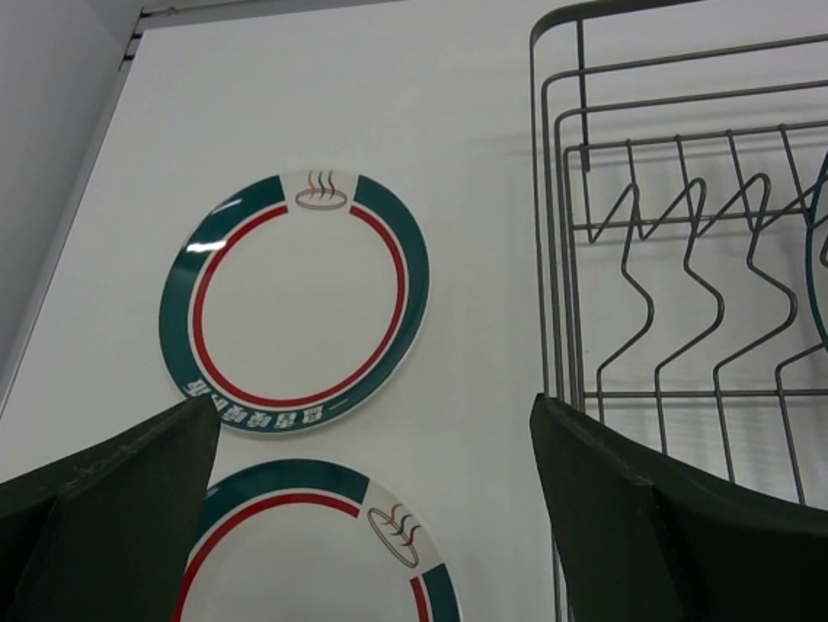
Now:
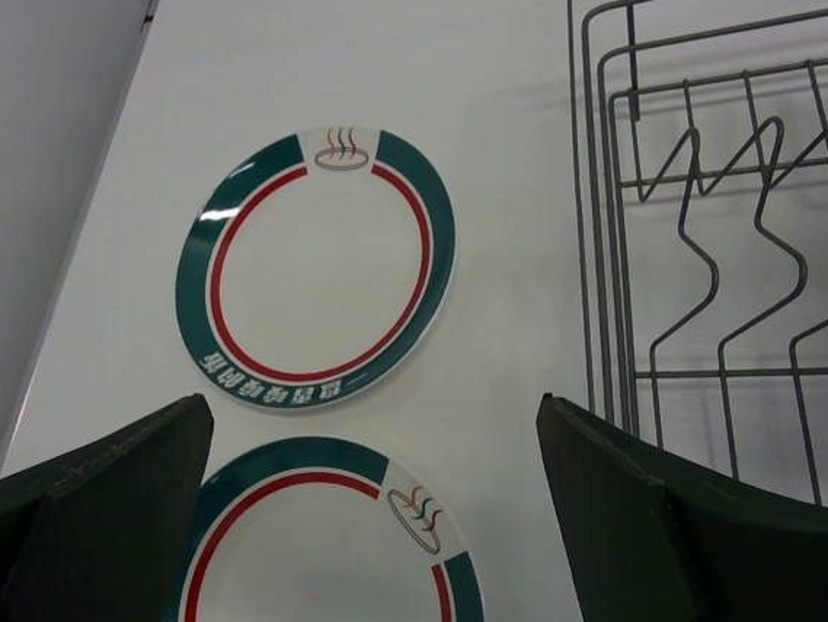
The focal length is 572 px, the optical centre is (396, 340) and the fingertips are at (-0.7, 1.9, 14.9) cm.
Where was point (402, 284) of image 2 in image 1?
[379, 315]
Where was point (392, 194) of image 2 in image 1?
[369, 233]
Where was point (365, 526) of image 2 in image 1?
[346, 544]
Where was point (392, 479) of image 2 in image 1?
[372, 498]
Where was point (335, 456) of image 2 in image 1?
[317, 477]
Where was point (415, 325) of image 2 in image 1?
[392, 354]
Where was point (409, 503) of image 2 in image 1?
[389, 520]
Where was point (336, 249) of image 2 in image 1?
[317, 283]
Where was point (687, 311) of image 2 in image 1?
[628, 338]
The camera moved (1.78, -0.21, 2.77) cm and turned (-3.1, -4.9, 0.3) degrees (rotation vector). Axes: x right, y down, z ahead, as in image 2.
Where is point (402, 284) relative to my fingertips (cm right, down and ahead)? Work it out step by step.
Match in image 1: (379, 315)
Lens distortion: small
Without the rotation = (379, 315) rotated by (3.1, 4.9, -0.3) degrees = (428, 284)
Shift in x = 428 - 402 = 26 px
Pixels from centre = 428 - 396 = 32 px
Depth = (focal length * move right - pixels from centre * move ahead) / shift = (572 * 1.78 - 32 * 2.77) / 26 = (1018.16 - 88.64) / 26 = 929.52 / 26 = 35.8 cm
Right of the camera = (x - centre x) * depth / focal length = (402 - 396) * 35.8 / 572 = 0.4 cm
Down from the camera = (y - centre y) * depth / focal length = (284 - 340) * 35.8 / 572 = -3.5 cm
From the fingertips = (right, down, depth) - fingertips = (0.4, -3.5, 35.8) - (-0.7, 1.9, 14.9) = (1.1, -5.4, 20.9) cm
Would the fingertips close on that exact spot? no
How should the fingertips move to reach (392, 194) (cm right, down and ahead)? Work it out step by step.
Match in image 1: (369, 233)
Lens distortion: small
Without the rotation = (369, 233) rotated by (3.1, 4.9, -0.3) degrees = (417, 201)
Shift in x = 417 - 392 = 25 px
Pixels from centre = 417 - 396 = 21 px
Depth = (focal length * move right - pixels from centre * move ahead) / shift = (572 * 1.78 - 21 * 2.77) / 25 = (1018.16 - 58.17) / 25 = 959.99 / 25 = 38.4 cm
Right of the camera = (x - centre x) * depth / focal length = (392 - 396) * 38.4 / 572 = -0.3 cm
Down from the camera = (y - centre y) * depth / focal length = (194 - 340) * 38.4 / 572 = -9.8 cm
From the fingertips = (right, down, depth) - fingertips = (-0.3, -9.8, 38.4) - (-0.7, 1.9, 14.9) = (0.4, -11.7, 23.5) cm
Would the fingertips close on that exact spot? no
